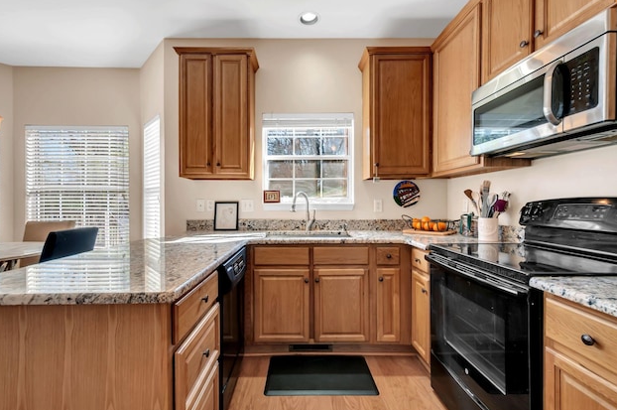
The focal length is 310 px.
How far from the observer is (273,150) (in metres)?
3.00

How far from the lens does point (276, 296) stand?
7.50 ft

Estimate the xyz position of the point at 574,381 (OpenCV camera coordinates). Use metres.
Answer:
(0.81, 0.54, 0.94)

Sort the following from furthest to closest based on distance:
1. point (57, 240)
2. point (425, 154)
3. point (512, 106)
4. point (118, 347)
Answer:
point (425, 154) → point (57, 240) → point (512, 106) → point (118, 347)

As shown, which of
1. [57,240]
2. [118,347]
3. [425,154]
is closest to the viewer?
[118,347]

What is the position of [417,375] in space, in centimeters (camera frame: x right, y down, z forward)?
(74, 116, 210)

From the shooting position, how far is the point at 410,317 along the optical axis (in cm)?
228

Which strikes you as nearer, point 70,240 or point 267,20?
point 70,240

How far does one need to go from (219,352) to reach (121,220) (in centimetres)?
256

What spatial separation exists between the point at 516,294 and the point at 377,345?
1.44 metres

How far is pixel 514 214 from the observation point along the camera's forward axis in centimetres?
208

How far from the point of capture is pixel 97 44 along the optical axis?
2978 mm

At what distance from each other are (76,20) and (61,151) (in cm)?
145

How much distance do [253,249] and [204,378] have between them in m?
1.09

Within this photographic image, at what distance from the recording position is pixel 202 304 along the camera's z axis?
48.6 inches

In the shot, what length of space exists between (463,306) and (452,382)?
44 cm

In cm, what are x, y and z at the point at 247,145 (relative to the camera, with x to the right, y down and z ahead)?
(-51, -50, 259)

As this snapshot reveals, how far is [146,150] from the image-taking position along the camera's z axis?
3294 millimetres

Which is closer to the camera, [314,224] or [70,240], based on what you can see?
[70,240]

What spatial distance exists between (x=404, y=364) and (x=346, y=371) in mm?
444

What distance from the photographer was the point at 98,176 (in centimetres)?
341

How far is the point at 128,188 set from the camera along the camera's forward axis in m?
3.38

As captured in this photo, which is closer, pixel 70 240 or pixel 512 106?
pixel 512 106
